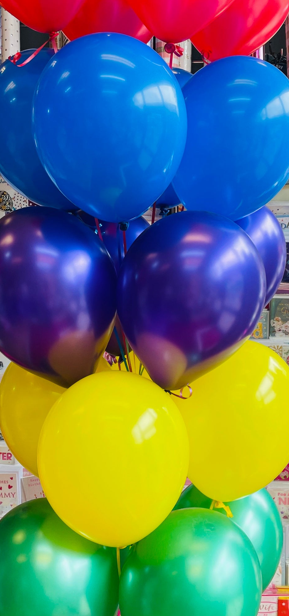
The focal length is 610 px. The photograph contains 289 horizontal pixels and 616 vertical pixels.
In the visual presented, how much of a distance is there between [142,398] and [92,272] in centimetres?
16

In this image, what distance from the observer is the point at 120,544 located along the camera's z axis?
2.44 feet

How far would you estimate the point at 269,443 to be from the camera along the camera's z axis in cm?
85

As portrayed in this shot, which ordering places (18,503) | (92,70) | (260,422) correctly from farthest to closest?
(18,503) → (260,422) → (92,70)

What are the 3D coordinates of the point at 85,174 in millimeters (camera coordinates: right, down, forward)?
(-66, -150, 681)

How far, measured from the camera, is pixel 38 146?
0.71m

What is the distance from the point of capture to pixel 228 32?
85 centimetres

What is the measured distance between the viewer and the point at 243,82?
0.75 m

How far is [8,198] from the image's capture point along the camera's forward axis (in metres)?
1.76

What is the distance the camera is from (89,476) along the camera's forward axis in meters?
0.70

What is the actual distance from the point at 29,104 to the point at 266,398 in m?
0.51

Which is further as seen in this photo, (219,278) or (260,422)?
(260,422)

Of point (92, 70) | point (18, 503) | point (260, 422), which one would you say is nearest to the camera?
point (92, 70)

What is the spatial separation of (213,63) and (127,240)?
11.1 inches

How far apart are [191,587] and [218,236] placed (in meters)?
0.42

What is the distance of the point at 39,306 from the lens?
2.29 feet

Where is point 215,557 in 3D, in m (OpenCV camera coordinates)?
(0.09, 0.31, 0.77)

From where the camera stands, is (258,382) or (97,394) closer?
(97,394)

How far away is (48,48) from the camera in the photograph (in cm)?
88

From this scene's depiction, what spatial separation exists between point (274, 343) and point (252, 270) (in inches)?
40.3

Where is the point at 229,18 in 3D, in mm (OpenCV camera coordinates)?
(117, -399, 831)

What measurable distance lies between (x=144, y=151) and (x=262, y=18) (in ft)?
1.08

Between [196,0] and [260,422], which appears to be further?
[260,422]
